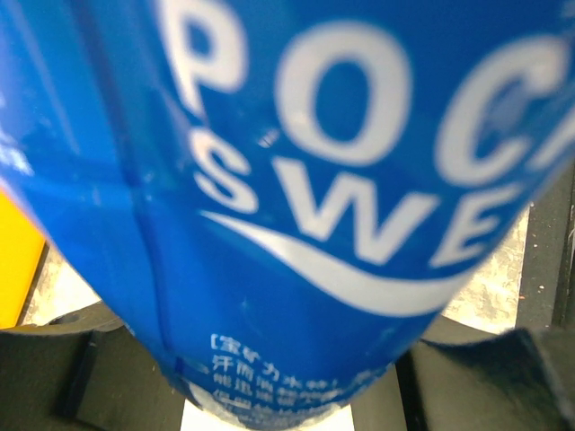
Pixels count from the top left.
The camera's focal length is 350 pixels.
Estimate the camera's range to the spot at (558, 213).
242 millimetres
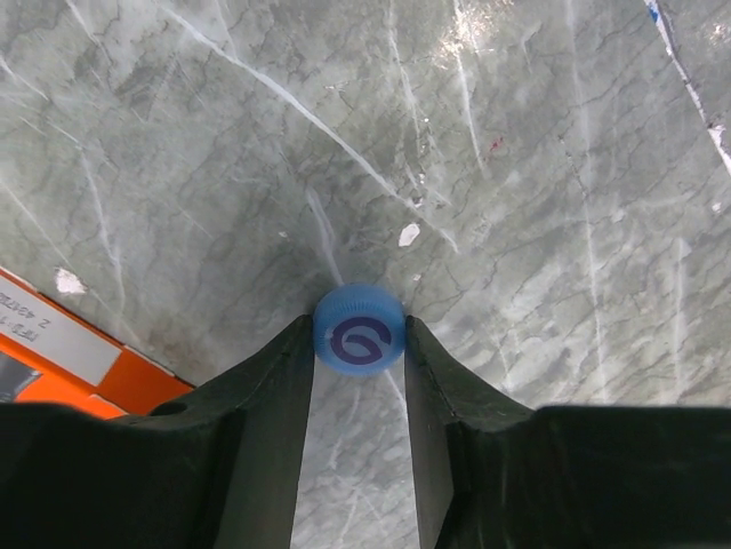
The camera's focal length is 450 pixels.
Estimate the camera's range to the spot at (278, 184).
127 millimetres
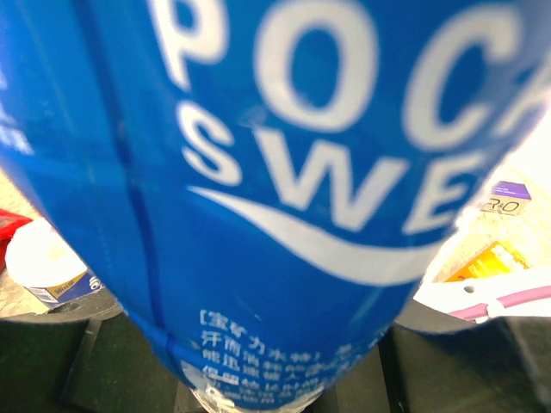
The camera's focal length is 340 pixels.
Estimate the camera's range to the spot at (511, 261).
553 millimetres
